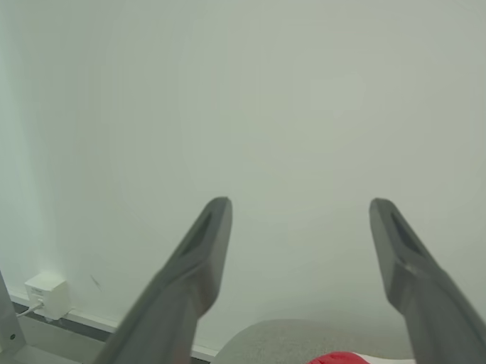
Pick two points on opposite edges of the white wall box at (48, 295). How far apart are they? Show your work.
Physical size ~ 11.8 cm
Edge pixels: (44, 272), (53, 319)
Size in pixels = sqrt((53 - 44)**2 + (319 - 272)**2) = 48 px
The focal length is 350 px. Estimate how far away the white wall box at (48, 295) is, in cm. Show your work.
Depth = focal length * physical size / size in pixels = 350 * 11.8 / 48 = 86.0 cm
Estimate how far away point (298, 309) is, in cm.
64.3
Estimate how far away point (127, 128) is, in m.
0.638
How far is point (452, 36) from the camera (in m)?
0.449
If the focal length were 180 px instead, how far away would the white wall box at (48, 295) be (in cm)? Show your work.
Depth = focal length * physical size / size in pixels = 180 * 11.8 / 48 = 44.2 cm
